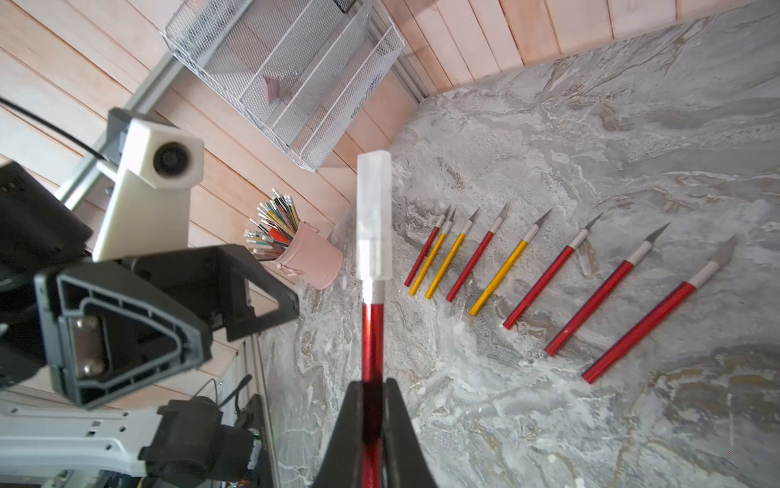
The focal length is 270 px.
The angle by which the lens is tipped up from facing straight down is 56°.
